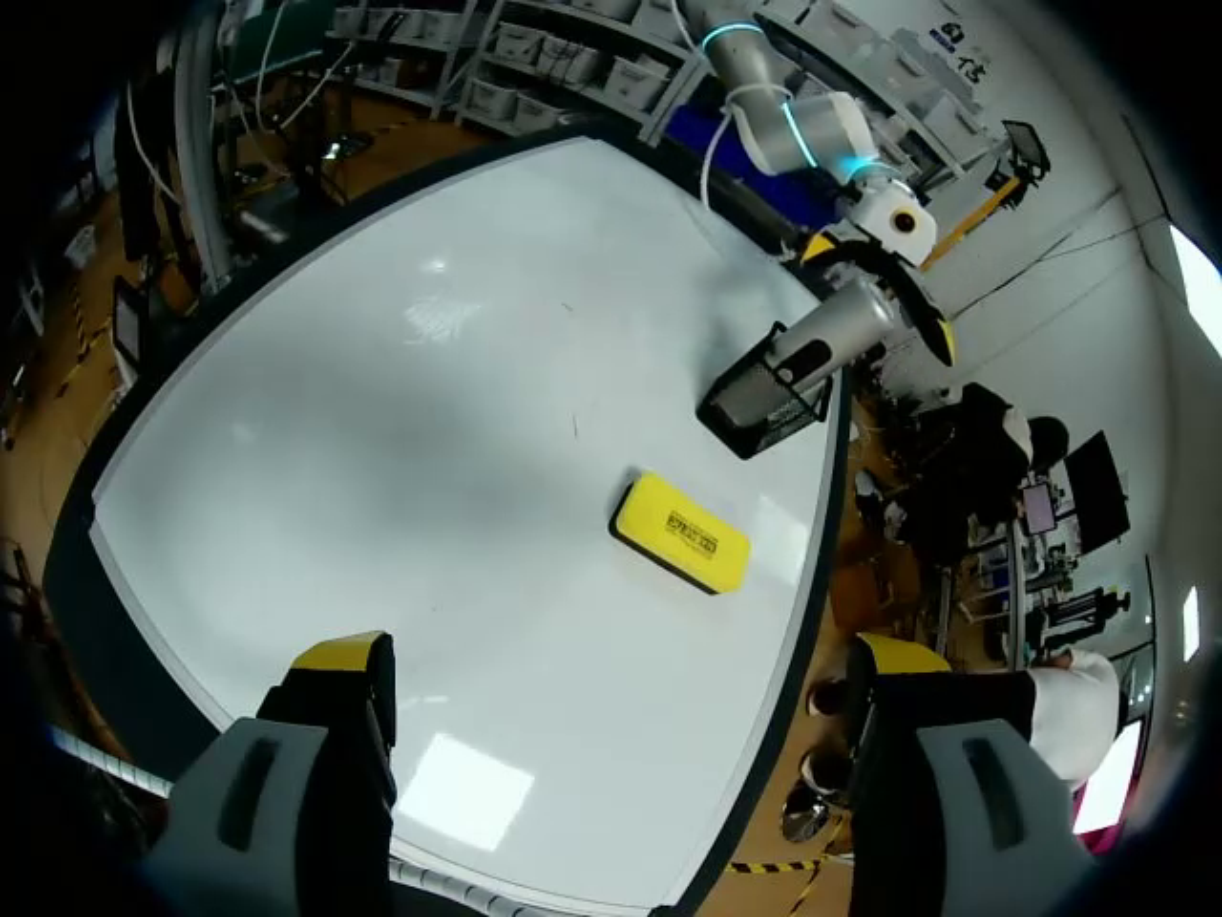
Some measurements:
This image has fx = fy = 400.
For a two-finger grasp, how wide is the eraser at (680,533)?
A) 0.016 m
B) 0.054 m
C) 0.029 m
B
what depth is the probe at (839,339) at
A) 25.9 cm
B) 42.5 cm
A
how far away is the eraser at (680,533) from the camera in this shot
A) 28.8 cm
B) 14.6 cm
A
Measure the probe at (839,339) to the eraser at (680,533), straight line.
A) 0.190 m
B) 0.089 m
A
